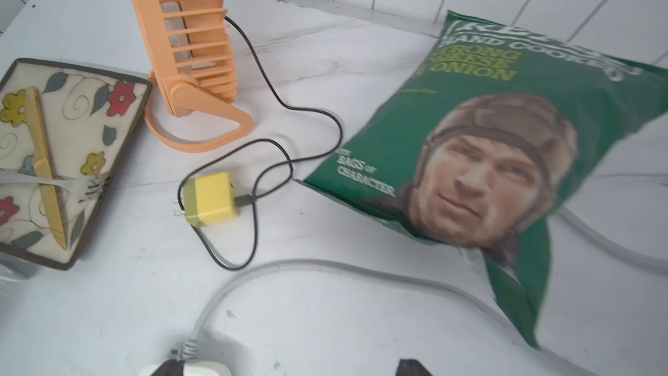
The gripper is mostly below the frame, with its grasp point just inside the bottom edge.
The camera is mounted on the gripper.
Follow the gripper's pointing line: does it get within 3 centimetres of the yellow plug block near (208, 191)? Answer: No
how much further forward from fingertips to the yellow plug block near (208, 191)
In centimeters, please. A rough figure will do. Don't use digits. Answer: Eighteen centimetres
